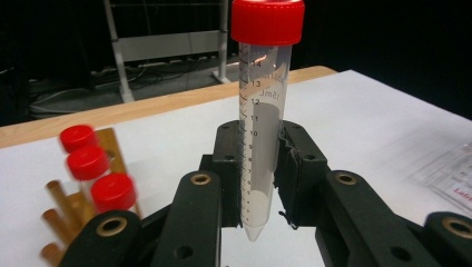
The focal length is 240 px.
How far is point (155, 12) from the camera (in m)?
1.776
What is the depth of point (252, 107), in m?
0.076
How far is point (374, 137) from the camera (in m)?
0.407
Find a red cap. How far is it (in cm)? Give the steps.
Position in the image: (266, 20)
Opposite edges: (232, 22), (302, 22)
Apparent size = 302 - 232 = 70 px
Actual size ≈ 2.0 cm
Depth = focal length · actual size / apparent size = 240 · 2.0 / 70 = 6.9 cm
